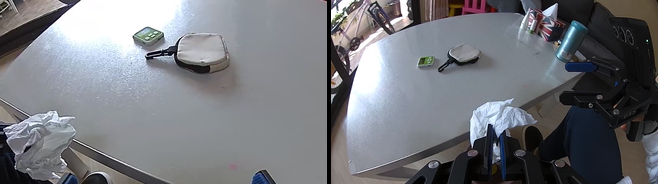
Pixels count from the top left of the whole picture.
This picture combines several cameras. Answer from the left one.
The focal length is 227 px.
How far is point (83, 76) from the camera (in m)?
0.347
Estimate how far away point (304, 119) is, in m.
0.243
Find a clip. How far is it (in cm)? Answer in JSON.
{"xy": [164, 52], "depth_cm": 33.4}
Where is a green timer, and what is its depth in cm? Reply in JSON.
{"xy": [146, 36], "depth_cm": 37.3}
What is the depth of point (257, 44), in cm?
33.4
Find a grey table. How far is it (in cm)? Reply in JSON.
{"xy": [201, 110], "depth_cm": 27.4}
